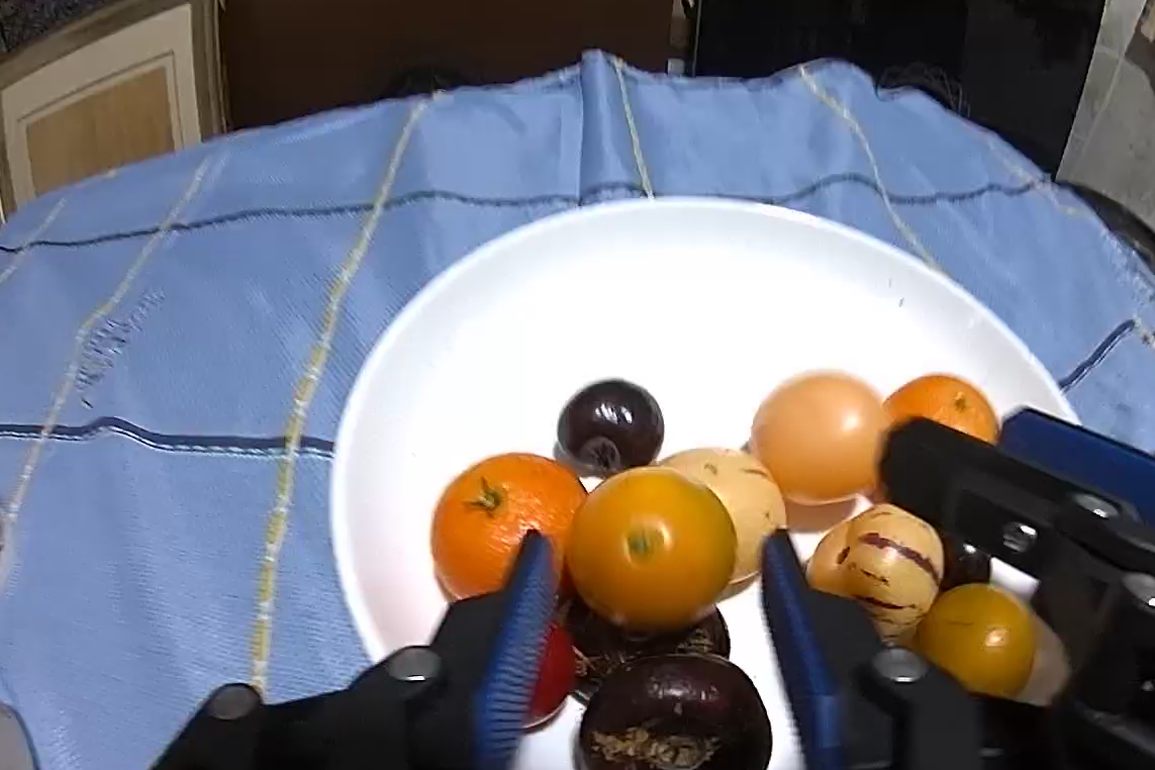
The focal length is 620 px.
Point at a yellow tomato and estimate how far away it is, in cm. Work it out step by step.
Position in the image: (650, 539)
Edge pixels: (578, 513), (725, 587)
Size in the image = √((725 - 578)² + (587 - 513)²) = 165 px
Physical size ≈ 3.4 cm
Depth = focal length × physical size / size in the image = 620 × 3.4 / 165 = 12.8 cm
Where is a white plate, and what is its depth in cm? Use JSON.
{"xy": [705, 301], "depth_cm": 26.2}
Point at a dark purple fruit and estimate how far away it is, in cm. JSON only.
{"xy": [677, 730], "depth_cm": 11.8}
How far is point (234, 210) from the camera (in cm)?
30.5
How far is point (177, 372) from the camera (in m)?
0.221
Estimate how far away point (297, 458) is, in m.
0.202
